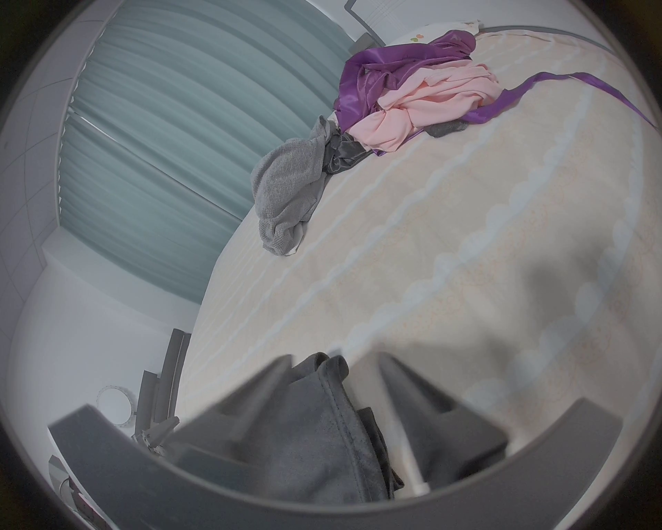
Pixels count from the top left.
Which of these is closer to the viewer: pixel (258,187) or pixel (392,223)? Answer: pixel (392,223)
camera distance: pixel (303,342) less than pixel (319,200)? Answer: yes
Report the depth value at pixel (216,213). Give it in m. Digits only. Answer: 1.433
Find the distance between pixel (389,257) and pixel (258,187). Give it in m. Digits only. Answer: 0.310
